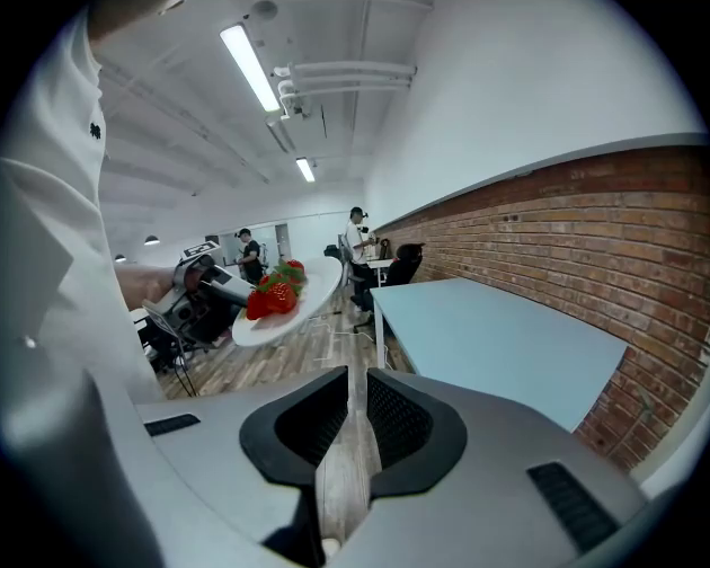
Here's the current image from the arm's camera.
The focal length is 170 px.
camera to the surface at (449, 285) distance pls 109.3 centimeters.
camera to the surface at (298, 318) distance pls 15.2 centimeters.
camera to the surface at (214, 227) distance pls 429.4 centimeters.
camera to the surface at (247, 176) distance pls 374.0 centimeters.
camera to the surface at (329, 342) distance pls 187.8 centimeters.
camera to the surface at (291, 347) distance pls 179.9 centimeters.
